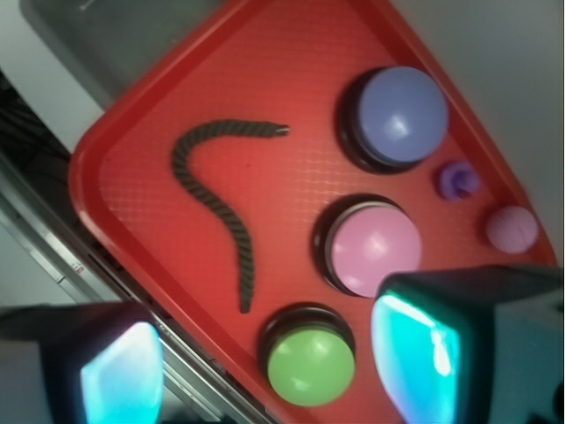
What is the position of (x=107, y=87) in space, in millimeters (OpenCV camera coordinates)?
(-128, -102, 223)

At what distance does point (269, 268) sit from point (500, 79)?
27.2 centimetres

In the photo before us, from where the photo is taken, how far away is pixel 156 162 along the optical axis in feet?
0.758

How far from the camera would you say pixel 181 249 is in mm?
239

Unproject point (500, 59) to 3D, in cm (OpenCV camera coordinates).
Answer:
(21.3, -14.4, 24.3)

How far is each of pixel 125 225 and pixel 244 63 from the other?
0.531 feet

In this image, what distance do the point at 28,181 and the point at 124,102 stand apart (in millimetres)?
104

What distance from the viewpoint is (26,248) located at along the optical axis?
0.218 metres

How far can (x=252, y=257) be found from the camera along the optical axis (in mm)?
243

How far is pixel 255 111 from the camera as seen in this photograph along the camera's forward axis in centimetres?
23.3

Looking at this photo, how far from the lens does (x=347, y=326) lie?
24.7 centimetres

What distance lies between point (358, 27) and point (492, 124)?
148 mm

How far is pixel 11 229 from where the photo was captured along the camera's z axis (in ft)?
0.702

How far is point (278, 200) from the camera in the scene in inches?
9.48
